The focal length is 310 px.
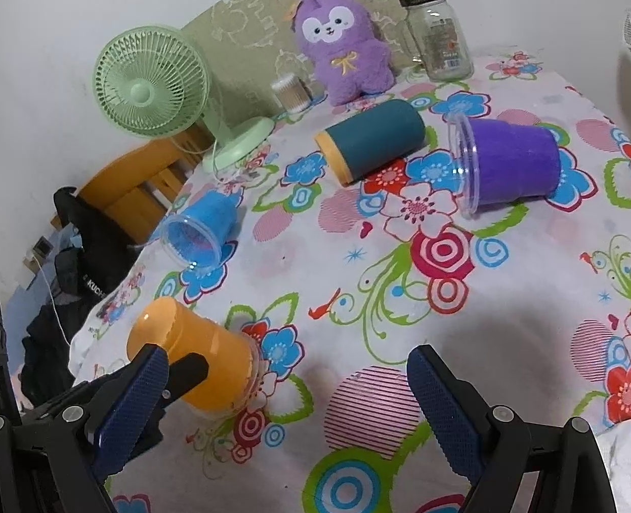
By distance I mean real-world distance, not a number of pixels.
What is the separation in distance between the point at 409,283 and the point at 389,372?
0.065 m

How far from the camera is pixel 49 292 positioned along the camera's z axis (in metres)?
0.925

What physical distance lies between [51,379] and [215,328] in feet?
3.380

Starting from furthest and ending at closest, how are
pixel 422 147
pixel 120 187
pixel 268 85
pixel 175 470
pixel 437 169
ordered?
pixel 120 187 > pixel 268 85 > pixel 422 147 > pixel 437 169 > pixel 175 470

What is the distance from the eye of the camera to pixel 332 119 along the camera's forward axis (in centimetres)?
46.2

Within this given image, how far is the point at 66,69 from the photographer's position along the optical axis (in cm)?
52.6

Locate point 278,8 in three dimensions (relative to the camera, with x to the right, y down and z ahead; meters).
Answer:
(-0.057, -0.464, 0.443)

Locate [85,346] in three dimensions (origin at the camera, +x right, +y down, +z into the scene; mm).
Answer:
(-483, 192, 507)

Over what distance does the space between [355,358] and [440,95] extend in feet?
1.204

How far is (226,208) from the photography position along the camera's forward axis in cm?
35.1

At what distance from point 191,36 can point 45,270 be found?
3.665ft

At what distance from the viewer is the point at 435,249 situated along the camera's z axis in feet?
0.710

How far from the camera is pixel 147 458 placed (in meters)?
0.198

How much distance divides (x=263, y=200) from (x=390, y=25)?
40.9 cm

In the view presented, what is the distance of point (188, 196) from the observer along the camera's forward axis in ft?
1.773

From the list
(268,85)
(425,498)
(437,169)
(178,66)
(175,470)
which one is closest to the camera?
(425,498)

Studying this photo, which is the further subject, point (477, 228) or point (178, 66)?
point (178, 66)

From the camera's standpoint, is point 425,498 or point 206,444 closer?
point 425,498

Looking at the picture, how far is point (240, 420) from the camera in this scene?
0.195 m

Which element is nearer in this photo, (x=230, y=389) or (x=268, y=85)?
(x=230, y=389)

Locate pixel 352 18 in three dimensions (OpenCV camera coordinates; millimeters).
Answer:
(70, -379, 391)

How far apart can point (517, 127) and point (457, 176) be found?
8.3 cm

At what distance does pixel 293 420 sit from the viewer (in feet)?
0.588
